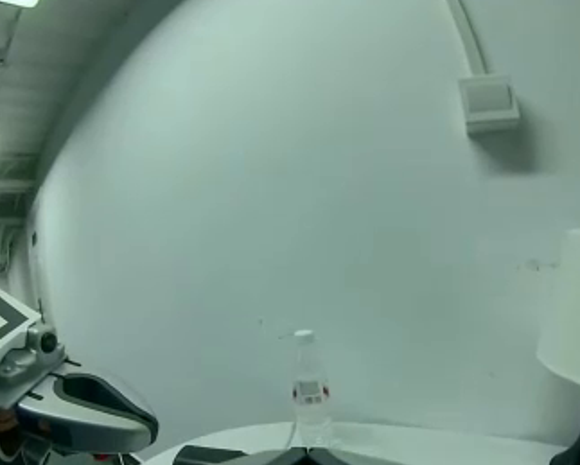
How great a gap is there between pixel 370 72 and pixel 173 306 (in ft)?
2.69

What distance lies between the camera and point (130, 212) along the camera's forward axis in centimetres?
101.0

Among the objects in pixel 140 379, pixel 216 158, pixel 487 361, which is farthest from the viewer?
pixel 140 379

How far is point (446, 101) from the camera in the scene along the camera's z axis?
1.425 feet

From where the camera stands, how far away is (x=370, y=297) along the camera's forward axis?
1.575 ft

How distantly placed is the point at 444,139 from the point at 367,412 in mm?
537

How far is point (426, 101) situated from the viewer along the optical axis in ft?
1.49

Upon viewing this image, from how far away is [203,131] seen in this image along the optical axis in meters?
0.77

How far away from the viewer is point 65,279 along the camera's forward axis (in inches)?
64.52

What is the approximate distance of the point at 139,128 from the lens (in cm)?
100.5

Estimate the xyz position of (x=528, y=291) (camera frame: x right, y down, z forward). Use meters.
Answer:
(0.376, 0.069, 0.334)

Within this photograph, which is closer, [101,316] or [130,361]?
[130,361]

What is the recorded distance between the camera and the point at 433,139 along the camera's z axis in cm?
44.3

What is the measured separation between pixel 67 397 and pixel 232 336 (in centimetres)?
54.7

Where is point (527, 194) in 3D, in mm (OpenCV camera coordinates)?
(364, -84, 352)

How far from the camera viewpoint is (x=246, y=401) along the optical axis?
63.8 cm

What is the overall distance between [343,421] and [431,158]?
546 millimetres

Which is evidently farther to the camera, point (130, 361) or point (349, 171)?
point (130, 361)

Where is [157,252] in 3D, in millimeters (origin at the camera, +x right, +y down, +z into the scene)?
(-444, 49, 884)

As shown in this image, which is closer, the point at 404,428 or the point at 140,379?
the point at 404,428

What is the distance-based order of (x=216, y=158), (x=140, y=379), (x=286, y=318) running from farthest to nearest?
(x=140, y=379), (x=216, y=158), (x=286, y=318)

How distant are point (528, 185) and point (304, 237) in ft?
1.36

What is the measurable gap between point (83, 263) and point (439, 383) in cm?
174.2
